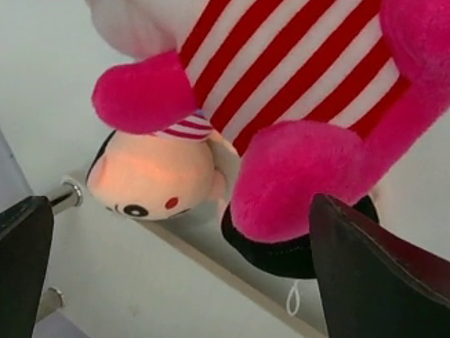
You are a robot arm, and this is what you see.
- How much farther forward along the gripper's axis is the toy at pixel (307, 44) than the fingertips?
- 57 mm
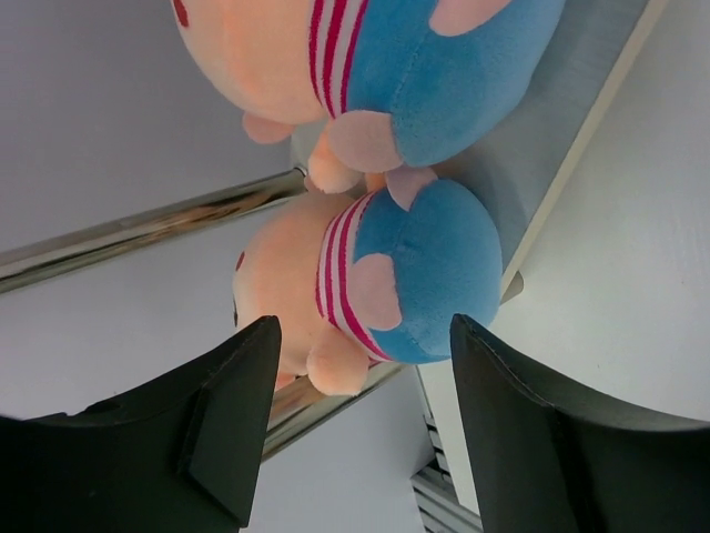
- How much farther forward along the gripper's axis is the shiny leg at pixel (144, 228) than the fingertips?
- 114 mm
